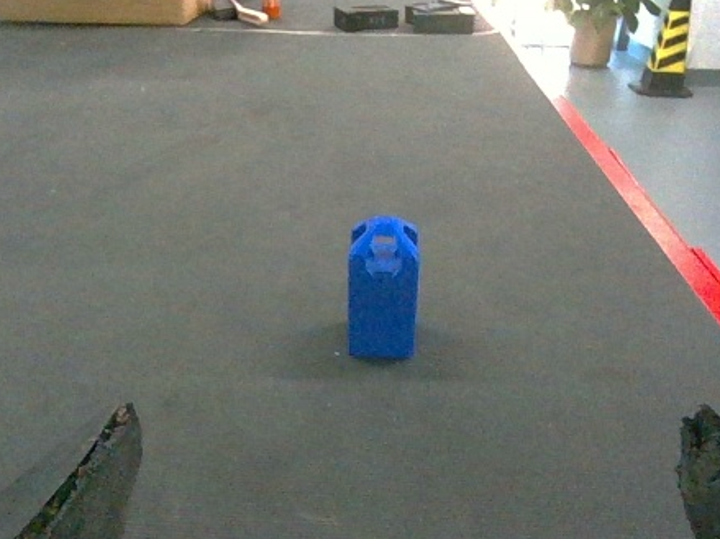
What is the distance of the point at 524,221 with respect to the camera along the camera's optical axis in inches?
26.00

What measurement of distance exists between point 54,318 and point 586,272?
0.438 metres

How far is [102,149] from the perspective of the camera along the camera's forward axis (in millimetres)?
816

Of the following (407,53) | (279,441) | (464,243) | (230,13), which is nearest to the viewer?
(279,441)

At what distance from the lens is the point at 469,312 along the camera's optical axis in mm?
510

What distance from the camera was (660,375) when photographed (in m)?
0.448

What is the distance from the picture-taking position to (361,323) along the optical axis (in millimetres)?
440

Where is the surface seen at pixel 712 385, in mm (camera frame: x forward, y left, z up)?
(440, -237, -78)

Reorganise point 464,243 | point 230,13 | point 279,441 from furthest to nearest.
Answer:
1. point 230,13
2. point 464,243
3. point 279,441

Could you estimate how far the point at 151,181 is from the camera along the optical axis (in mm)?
728

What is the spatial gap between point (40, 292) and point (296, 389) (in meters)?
0.247

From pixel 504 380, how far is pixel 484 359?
2.4 cm

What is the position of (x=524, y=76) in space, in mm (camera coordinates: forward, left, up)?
(1155, -288, 341)

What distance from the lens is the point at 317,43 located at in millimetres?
1383

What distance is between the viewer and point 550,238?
0.628 metres

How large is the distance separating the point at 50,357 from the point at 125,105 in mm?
634

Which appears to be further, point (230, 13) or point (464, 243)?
point (230, 13)

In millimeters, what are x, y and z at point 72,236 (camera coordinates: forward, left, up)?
(608, 270, 31)

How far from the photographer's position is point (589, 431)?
39.9 cm

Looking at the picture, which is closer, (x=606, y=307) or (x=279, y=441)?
(x=279, y=441)

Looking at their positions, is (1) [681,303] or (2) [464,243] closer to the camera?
(1) [681,303]

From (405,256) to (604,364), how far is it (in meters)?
0.166

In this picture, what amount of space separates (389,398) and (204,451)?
120mm
